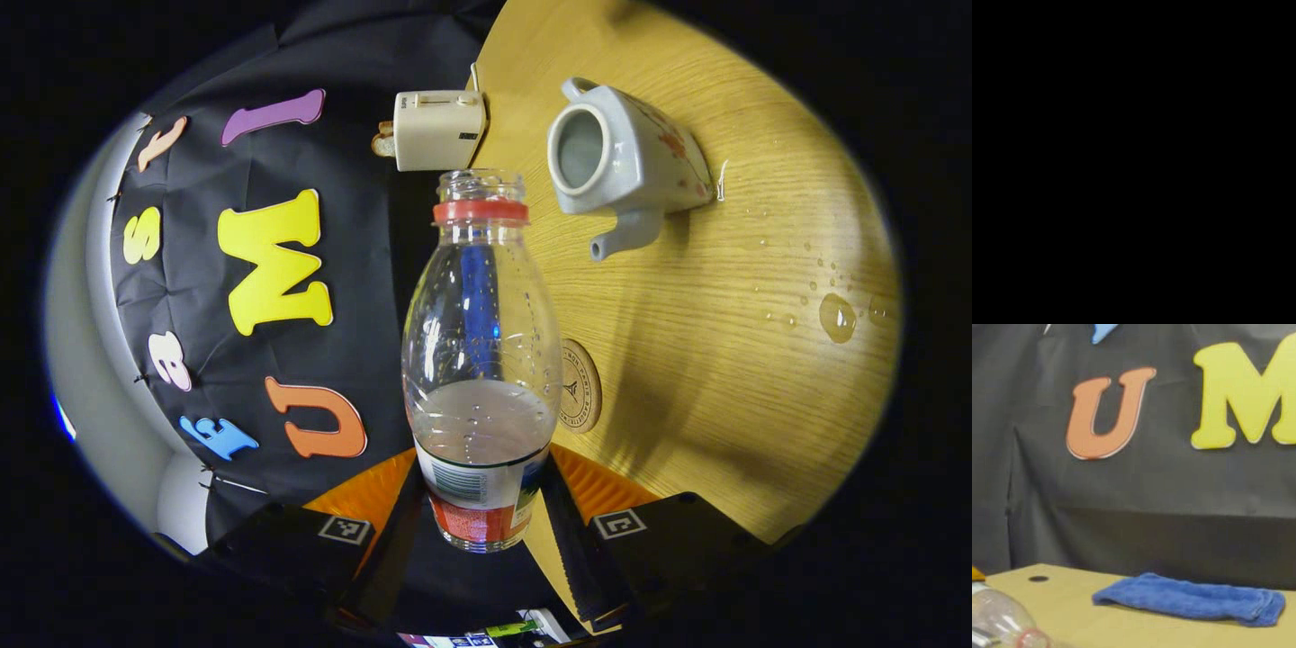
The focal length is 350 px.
From the look of it, the spot at [1043, 356] is 54 inches from the camera.
From the look of it, the spot at [1175, 358] is 36 inches from the camera.
From the look of it, the blue cloth at [1191, 599] is 24 inches from the camera.
From the look of it, the spot at [1179, 484] is 33 inches from the camera.
From the look of it, the spot at [1245, 372] is 30 inches from the camera.
From the look of it, the spot at [1237, 394] is 30 inches from the camera.
The z-distance from the camera to the spot at [1121, 424] is 39 inches.
Measured in 3D, the distance from the blue cloth at [1191, 599] to the spot at [1179, 484] is 13 inches.
